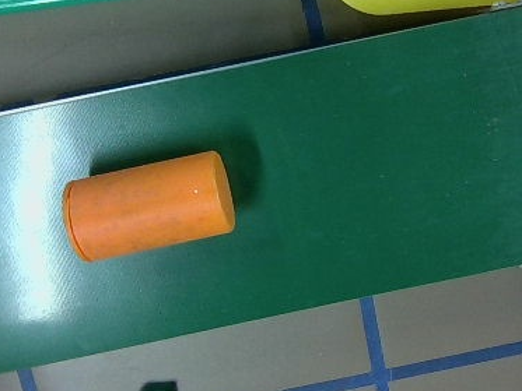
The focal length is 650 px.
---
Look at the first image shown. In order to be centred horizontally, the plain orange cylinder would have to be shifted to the right.
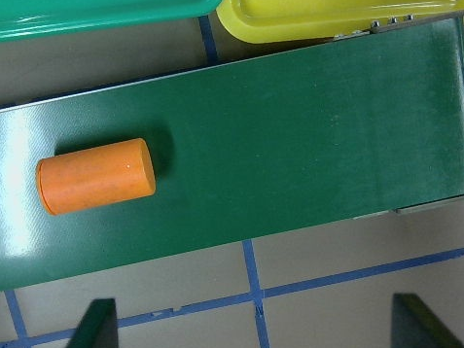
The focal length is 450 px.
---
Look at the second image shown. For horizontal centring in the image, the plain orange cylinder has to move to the right.
